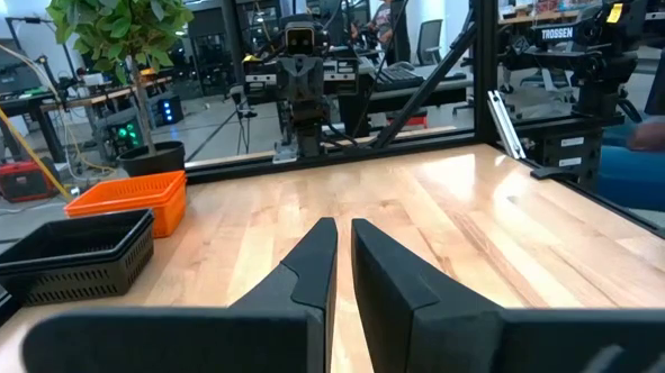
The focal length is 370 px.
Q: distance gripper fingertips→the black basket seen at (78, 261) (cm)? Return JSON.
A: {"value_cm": 39.5}
